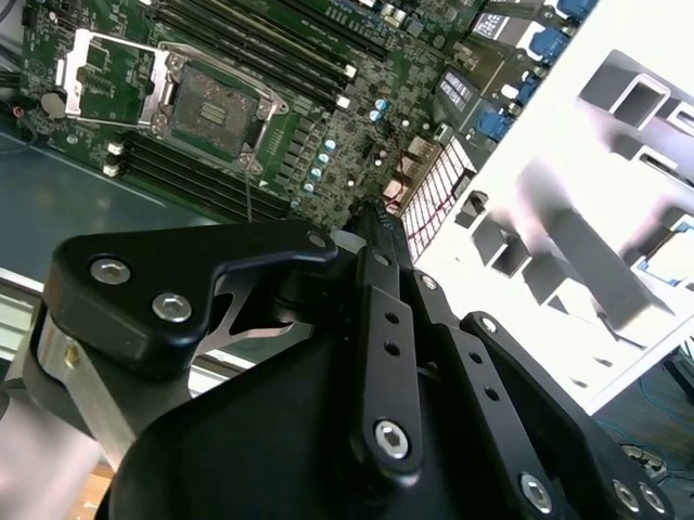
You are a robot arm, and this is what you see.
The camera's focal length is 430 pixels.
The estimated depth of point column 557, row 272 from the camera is 15.2 in.
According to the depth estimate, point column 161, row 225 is 13.7 in from the camera.
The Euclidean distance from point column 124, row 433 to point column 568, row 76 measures 7.6 in.
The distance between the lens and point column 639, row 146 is 12.9 in.
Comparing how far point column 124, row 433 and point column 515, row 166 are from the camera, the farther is point column 515, row 166.
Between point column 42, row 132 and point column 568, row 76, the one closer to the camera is point column 568, row 76.
